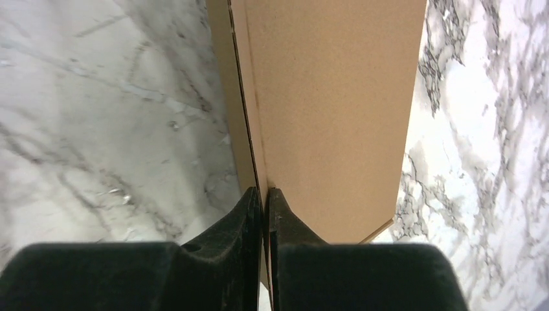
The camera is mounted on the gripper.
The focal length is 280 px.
the spot at pixel (83, 54) camera depth ... 0.152 m
the spot at pixel (522, 136) depth ... 0.361 m
depth to the spot at pixel (303, 189) ... 0.179 m
